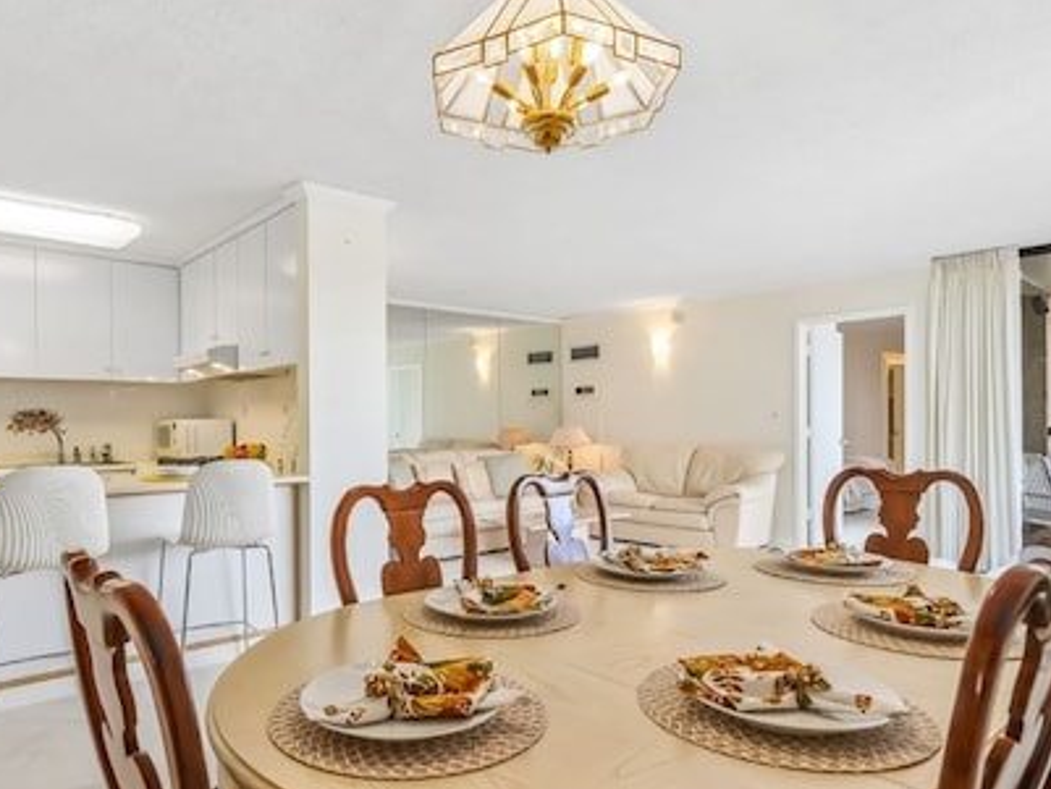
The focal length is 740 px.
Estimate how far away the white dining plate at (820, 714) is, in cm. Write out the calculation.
Edge pixels: (690, 696), (906, 701)
Actual span ≈ 26.3 cm
Apparent span = √((906 − 690)² + (701 − 696)²) = 216 px
Distance from the camera = focal length × actual span ÷ apparent span = 740 × 26.3 ÷ 216 = 90.1 cm
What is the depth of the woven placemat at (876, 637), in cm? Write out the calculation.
Edge pixels: (811, 615), (965, 649)
Actual span ≈ 27.6 cm
Apparent span = √((965 − 811)² + (649 − 615)²) = 158 px
Distance from the camera = focal length × actual span ÷ apparent span = 740 × 27.6 ÷ 158 = 129.3 cm
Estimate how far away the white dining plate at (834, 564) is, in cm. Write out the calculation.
Edge pixels: (783, 559), (885, 563)
Actual span ≈ 25.1 cm
Apparent span = √((885 − 783)² + (563 − 559)²) = 102 px
Distance from the camera = focal length × actual span ÷ apparent span = 740 × 25.1 ÷ 102 = 182.1 cm
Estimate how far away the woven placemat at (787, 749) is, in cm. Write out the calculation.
Edge pixels: (637, 700), (937, 753)
Actual span ≈ 36.6 cm
Apparent span = √((937 − 637)² + (753 − 700)²) = 305 px
Distance from the camera = focal length × actual span ÷ apparent span = 740 × 36.6 ÷ 305 = 88.8 cm
